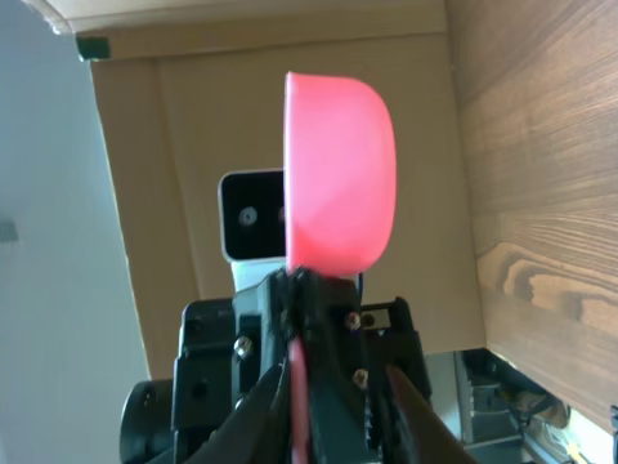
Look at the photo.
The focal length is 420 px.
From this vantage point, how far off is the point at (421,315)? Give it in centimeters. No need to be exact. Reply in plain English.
The camera is separated from the point at (421,315) by 90 centimeters.
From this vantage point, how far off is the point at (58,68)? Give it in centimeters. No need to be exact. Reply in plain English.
The camera is separated from the point at (58,68) by 246 centimeters.
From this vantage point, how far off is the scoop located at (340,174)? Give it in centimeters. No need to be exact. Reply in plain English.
The camera is separated from the scoop located at (340,174) by 12 centimeters.
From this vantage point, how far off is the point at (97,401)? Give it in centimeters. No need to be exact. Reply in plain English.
The camera is separated from the point at (97,401) by 265 centimeters.
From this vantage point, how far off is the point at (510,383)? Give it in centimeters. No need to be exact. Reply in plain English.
The camera is separated from the point at (510,383) by 227 centimeters.
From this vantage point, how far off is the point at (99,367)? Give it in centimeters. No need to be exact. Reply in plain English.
The camera is separated from the point at (99,367) by 263 centimeters.
